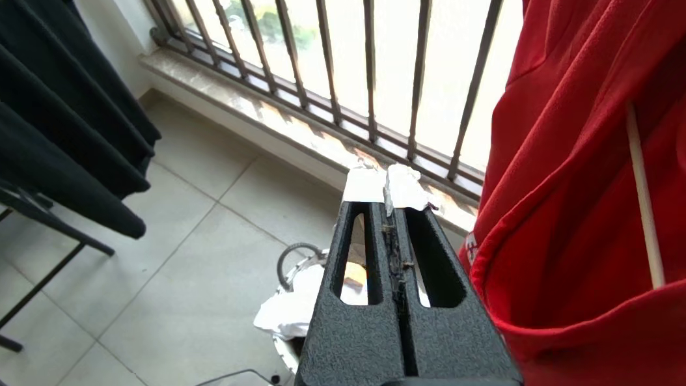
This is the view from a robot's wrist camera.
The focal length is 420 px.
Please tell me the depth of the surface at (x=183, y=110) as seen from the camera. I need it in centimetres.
182.6 centimetres.
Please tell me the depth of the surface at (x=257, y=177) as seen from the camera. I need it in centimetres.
160.7 centimetres.
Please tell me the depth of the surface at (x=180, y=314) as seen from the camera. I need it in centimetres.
138.9 centimetres.
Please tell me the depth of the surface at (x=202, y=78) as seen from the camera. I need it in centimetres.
152.8 centimetres.
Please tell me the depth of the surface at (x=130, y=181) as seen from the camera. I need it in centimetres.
103.8 centimetres.
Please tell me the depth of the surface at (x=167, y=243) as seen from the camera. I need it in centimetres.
152.4 centimetres.
